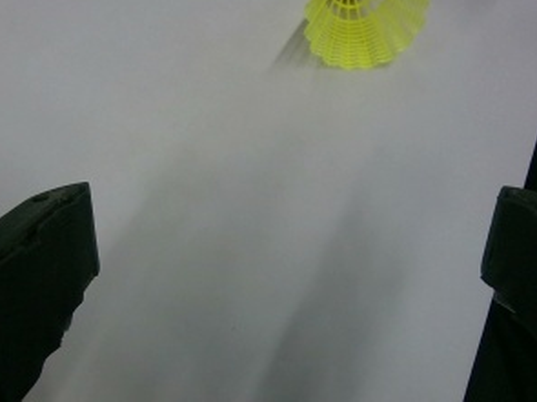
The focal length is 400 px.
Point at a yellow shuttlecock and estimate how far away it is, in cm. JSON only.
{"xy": [370, 2], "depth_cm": 24.0}
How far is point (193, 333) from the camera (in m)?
0.181
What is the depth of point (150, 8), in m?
0.267
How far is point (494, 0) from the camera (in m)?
0.256
